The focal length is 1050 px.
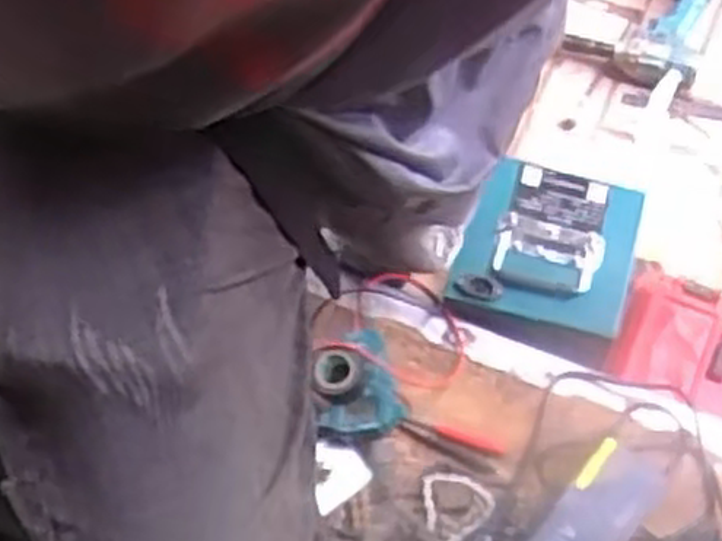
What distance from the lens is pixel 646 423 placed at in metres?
0.983

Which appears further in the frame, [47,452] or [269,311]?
[269,311]

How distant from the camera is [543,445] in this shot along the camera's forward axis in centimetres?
99.9

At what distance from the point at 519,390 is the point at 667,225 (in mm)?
514

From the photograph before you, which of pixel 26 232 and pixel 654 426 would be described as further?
pixel 654 426

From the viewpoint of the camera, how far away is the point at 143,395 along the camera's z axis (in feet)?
1.476

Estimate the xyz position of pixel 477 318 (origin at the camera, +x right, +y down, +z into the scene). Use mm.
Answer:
(119, 49, 1032)

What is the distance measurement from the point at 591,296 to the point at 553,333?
0.174 ft

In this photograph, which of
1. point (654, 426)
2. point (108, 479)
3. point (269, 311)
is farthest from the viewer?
point (654, 426)

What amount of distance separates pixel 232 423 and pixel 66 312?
0.084 m

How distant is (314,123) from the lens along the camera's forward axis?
54.1 centimetres

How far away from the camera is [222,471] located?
0.460 meters

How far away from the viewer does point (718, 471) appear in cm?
97.4

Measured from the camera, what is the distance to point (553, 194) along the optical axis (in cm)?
106.5

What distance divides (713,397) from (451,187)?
65.3 cm

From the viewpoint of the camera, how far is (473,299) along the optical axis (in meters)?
1.026

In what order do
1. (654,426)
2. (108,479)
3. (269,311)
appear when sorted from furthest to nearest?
(654,426) > (269,311) > (108,479)

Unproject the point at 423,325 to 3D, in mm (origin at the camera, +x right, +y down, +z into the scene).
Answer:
(66, 57, 1037)

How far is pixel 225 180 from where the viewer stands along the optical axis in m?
0.495

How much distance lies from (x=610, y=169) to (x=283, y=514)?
109.6cm

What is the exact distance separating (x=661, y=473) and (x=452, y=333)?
0.245m

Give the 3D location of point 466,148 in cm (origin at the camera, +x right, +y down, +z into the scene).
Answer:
(6.2, -6.9, 60.3)
